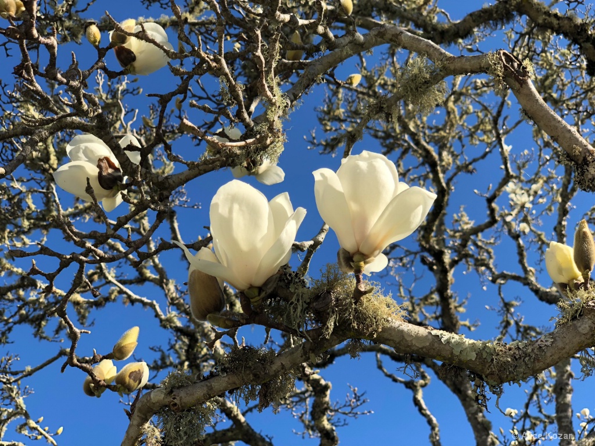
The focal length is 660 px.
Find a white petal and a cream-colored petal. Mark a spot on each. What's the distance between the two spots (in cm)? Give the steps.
White petal: at (240, 227), depth ~ 49.3 cm
Cream-colored petal: at (366, 190), depth ~ 50.2 cm
Offset in the image plane ~ 9.9 cm
Depth offset = 50.2 - 49.3 = 0.9 cm
Straight-line distance = sqrt(offset in the image plane**2 + depth offset**2) = sqrt(9.9**2 + 0.9**2) = 9.9 cm
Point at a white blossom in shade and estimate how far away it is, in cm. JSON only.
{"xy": [247, 236], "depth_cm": 49.6}
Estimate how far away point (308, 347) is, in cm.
54.0
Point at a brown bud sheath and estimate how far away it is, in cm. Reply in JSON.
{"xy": [204, 295], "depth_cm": 53.8}
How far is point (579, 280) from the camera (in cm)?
63.4
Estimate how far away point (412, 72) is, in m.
0.853
